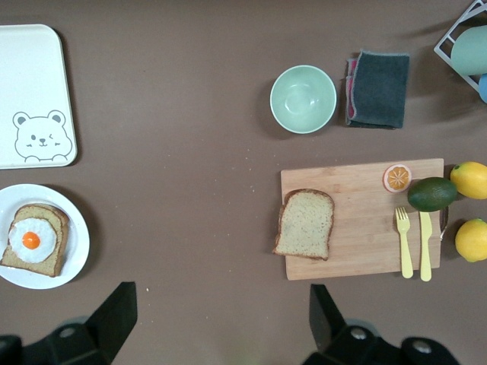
Prompt: Would the test x > width / 2 evaluate to true for the avocado?
Response: yes

Prompt: If this image were projected onto a see-through screen, is the wooden cutting board located at (364, 239) on the right or left for viewers on the projector's side?
Response: right

